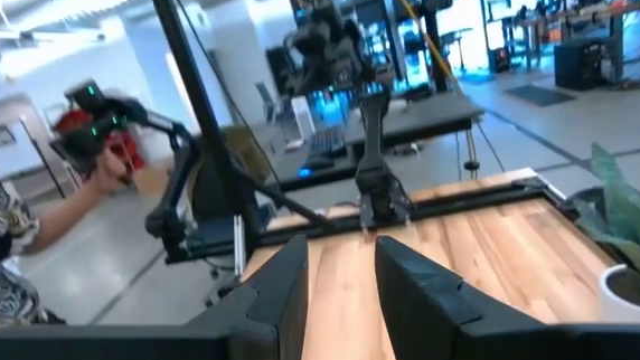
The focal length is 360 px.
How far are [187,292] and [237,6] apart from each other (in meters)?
4.345

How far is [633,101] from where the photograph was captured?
3832 millimetres

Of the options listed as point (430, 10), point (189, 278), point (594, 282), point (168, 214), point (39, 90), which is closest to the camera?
point (594, 282)

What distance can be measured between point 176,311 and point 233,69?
4.093m

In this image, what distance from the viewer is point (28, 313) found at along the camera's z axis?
27.84 inches

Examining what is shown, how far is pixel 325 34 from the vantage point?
0.681 m

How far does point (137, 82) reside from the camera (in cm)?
515.7

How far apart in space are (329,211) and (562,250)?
58.7 cm

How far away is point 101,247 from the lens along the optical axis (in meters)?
3.803

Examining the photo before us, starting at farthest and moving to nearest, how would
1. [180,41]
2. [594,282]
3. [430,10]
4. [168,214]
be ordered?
1. [430,10]
2. [168,214]
3. [180,41]
4. [594,282]

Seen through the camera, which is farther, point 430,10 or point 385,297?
point 430,10

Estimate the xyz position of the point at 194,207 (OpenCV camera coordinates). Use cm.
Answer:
(-82.5, 18.0, 235.8)

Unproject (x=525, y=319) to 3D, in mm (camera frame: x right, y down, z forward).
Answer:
(35, 24, 61)

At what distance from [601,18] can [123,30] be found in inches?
237.91

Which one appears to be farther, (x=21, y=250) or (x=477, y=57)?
(x=477, y=57)

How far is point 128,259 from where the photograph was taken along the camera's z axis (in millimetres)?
3316

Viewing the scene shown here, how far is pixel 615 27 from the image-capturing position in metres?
4.273

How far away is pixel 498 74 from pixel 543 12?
0.906 m

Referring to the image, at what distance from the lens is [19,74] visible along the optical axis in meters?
4.774

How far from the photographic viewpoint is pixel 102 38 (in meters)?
4.900

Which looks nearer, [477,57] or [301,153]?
[301,153]

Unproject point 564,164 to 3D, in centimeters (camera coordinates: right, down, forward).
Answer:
(193.1, -11.9, 289.9)

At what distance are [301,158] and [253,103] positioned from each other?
4456 mm
